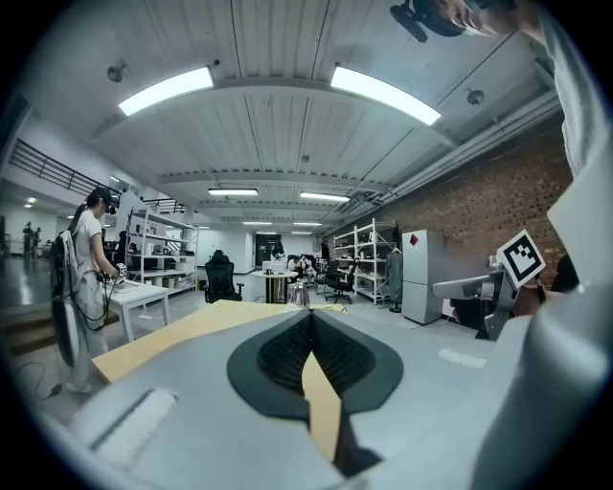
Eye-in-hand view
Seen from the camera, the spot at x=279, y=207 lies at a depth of 444.3 cm.
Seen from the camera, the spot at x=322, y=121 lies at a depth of 155.7 cm.
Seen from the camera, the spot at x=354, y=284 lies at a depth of 378.2 cm.
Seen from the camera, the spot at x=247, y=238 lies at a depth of 485.9 cm.
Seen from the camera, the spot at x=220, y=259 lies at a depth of 230.5 cm.
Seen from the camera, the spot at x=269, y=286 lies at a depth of 288.4 cm.
